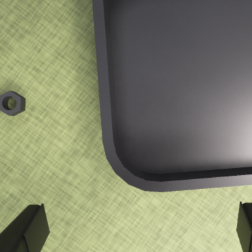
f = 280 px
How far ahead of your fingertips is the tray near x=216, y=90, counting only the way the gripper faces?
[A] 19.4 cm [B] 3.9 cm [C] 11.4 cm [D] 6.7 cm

[C]

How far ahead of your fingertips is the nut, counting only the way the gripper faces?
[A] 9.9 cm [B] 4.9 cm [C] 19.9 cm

[A]

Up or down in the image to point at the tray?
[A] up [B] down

[A]

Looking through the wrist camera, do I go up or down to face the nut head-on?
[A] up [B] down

[A]

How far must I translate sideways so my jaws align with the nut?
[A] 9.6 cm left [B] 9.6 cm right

[A]

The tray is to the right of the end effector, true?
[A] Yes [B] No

[A]

